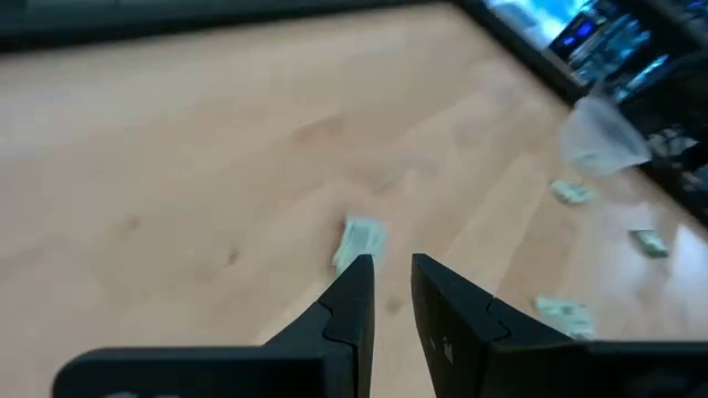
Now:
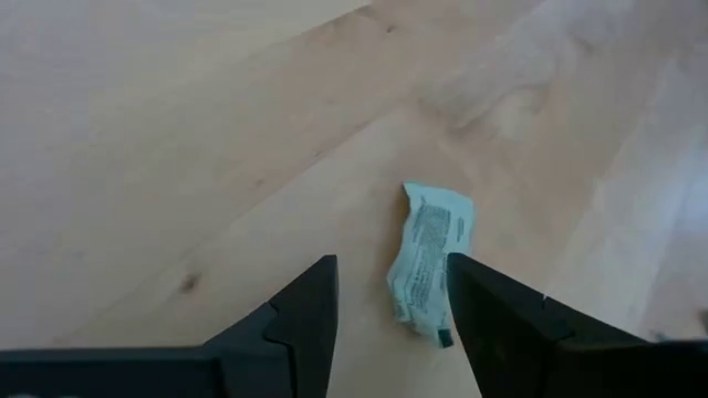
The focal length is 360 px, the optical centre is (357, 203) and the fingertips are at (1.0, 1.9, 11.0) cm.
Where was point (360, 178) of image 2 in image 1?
[319, 211]
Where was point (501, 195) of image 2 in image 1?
[402, 224]
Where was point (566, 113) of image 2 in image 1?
[447, 181]
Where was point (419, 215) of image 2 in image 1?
[351, 231]
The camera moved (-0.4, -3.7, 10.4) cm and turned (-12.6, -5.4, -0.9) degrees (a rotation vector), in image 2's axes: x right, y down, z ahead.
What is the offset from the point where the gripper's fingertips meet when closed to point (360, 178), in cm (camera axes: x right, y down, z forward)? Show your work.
Same point in image 1: (319, 211)
Lens distortion: small
With the camera's turn undone = (319, 211) rotated by (12.6, 5.4, 0.9) degrees = (353, 131)
Parallax in y = 131 - 178 = -47 px
Pixels from centre = 131 - 203 = -72 px
Depth = (focal length * move down - pixels from centre * move ahead) / parallax = (360 * (-3.7) - (-72) * 10.4) / (-47) = (-1332 - (-748.8)) / (-47) = -583.2 / (-47) = 12.4 cm
Right of the camera = (x - centre x) * depth / focal length = (360 - 357) * 12.4 / 360 = 0.1 cm
Down from the camera = (y - centre y) * depth / focal length = (178 - 203) * 12.4 / 360 = -0.9 cm
From the fingertips = (right, down, depth) - fingertips = (0.1, -0.9, 12.4) - (1.0, 1.9, 11.0) = (-0.9, -2.8, 1.4) cm
Between the fingers? no
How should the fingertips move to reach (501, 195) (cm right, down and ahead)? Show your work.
Same point in image 1: (402, 224)
Lens distortion: small
With the camera's turn undone = (402, 224) rotated by (12.6, 5.4, 0.9) degrees = (438, 145)
Parallax in x = 438 - 501 = -63 px
Pixels from centre = 438 - 357 = 81 px
Depth = (focal length * move right - pixels from centre * move ahead) / parallax = (360 * (-0.4) - 81 * 10.4) / (-63) = (-144 - 842.4) / (-63) = -986.4 / (-63) = 15.7 cm
Right of the camera = (x - centre x) * depth / focal length = (501 - 357) * 15.7 / 360 = 6.3 cm
Down from the camera = (y - centre y) * depth / focal length = (195 - 203) * 15.7 / 360 = -0.3 cm
From the fingertips = (right, down, depth) - fingertips = (6.3, -0.3, 15.7) - (1.0, 1.9, 11.0) = (5.3, -2.2, 4.7) cm
Between the fingers? no
